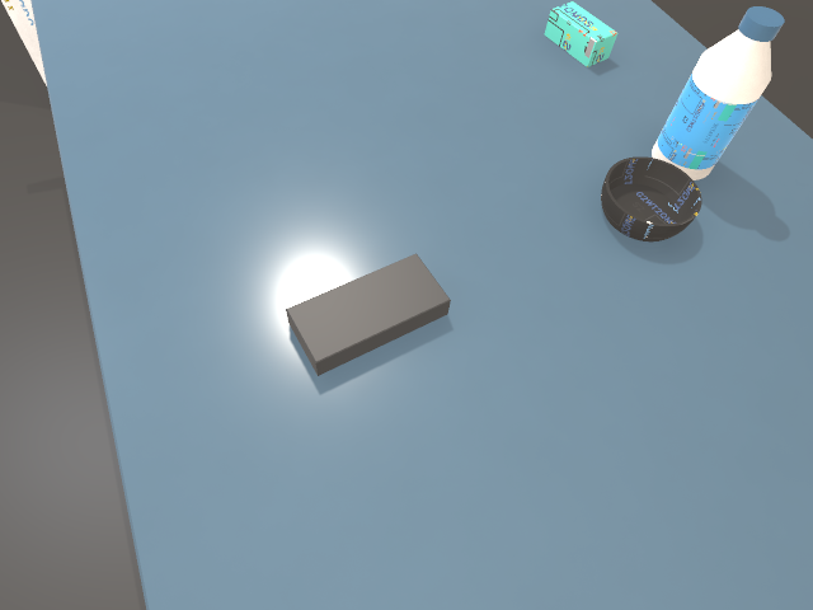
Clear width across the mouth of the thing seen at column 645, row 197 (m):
0.08 metres
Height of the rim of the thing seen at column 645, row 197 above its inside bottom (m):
0.03 metres
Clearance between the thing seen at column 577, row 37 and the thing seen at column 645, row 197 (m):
0.18 metres
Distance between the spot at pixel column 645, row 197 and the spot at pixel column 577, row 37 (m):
0.23 metres
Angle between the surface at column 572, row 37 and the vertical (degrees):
0°
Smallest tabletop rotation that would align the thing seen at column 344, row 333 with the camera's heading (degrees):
55°
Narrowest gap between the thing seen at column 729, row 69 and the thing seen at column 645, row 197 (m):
0.02 metres
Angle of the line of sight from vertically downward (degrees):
34°
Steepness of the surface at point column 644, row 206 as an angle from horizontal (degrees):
0°
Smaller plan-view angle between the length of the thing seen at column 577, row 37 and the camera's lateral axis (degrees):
55°
